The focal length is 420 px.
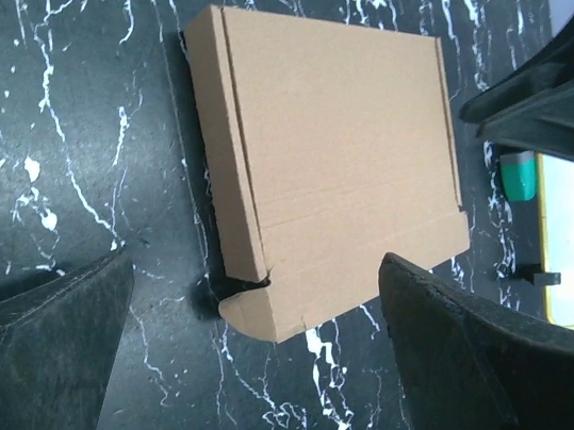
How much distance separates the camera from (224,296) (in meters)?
0.22

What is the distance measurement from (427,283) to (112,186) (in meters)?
0.14

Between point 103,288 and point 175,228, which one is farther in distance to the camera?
point 175,228

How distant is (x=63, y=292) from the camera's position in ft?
0.32

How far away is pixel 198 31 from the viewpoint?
19.4 centimetres

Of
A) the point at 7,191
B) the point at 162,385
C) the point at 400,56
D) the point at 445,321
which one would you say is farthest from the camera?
the point at 400,56

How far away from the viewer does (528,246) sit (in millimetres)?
501

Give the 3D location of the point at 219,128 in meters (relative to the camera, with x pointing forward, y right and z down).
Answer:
(0.197, -0.032, -0.041)

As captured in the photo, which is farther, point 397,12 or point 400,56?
point 397,12

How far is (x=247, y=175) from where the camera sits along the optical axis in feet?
0.65

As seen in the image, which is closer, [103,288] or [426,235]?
[103,288]

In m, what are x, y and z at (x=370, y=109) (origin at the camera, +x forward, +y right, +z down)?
(0.258, 0.050, -0.065)

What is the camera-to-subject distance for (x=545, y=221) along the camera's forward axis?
46.4cm

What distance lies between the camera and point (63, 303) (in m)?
0.09

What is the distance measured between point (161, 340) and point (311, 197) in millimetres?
104

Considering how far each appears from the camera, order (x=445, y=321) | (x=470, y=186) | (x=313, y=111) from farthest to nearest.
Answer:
1. (x=470, y=186)
2. (x=313, y=111)
3. (x=445, y=321)

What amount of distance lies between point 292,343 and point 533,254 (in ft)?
1.27

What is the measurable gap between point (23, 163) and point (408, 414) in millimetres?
316

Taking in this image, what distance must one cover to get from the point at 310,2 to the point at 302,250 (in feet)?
0.55

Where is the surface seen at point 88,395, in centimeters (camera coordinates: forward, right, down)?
(11.0, -5.4, 4.9)

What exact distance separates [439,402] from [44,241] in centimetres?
15.3

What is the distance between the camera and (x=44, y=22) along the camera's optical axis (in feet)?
0.55

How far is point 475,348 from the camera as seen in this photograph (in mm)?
86
